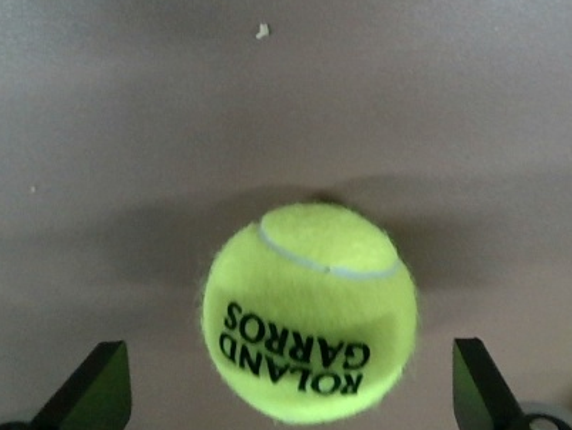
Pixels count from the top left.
Measured across, the tennis ball comes to 6.4 centimeters.
The distance between the camera and the tennis ball comes out to 15.1 centimeters.
